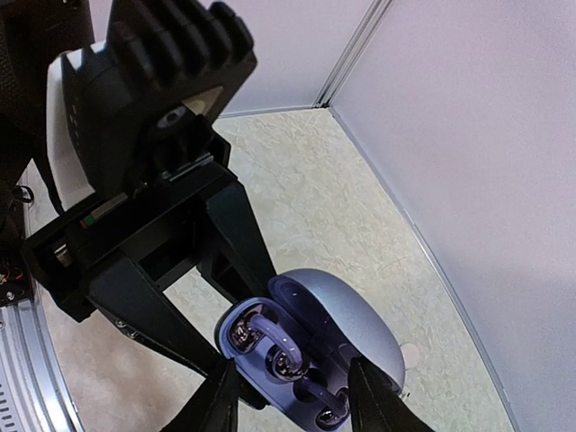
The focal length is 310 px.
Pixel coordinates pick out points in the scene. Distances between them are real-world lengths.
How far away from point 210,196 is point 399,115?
2.092ft

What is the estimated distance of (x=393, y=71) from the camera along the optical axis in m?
0.619

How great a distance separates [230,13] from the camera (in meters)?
0.047

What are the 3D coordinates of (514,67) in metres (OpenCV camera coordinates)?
(0.400, -0.262, 0.399)

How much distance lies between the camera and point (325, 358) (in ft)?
0.318

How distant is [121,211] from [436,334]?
2.011 ft

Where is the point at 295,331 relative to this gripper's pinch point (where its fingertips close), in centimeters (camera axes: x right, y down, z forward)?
(0.1, -1.3, 0.7)

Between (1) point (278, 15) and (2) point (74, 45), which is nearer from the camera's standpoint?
(2) point (74, 45)

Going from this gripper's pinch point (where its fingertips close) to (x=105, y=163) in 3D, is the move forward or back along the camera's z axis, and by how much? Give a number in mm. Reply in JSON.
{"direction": "back", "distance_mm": 37}

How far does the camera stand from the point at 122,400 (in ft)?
1.009

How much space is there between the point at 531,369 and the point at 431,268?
352 millimetres

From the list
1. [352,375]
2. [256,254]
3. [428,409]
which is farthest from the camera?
[428,409]

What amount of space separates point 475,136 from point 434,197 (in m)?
0.170

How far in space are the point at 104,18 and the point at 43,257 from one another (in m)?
0.462

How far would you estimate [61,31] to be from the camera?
8.6 centimetres

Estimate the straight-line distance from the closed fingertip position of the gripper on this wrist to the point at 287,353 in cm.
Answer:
1.0

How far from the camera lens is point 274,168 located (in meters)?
0.601

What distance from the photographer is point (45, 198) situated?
396 millimetres

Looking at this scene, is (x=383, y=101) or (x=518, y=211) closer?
(x=518, y=211)

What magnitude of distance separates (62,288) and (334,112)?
2.608 ft

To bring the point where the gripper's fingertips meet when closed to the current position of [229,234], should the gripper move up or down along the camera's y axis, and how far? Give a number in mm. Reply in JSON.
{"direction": "up", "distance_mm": 45}

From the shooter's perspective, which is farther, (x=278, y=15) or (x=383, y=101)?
(x=383, y=101)

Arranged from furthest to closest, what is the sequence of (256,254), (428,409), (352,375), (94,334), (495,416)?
(495,416) → (428,409) → (94,334) → (256,254) → (352,375)

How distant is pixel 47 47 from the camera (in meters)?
0.085

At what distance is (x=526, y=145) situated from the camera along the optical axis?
0.427m

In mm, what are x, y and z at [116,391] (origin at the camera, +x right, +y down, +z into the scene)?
(-225, 231, 311)

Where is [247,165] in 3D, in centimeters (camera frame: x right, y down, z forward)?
(-7.9, -9.5, 58.1)
